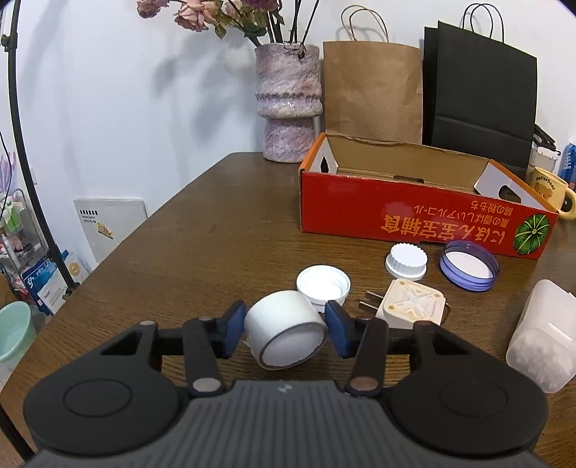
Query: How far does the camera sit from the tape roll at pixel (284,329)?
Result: 5.0 inches
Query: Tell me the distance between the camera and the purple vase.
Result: 16.9 inches
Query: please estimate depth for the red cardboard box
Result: 9.5 inches
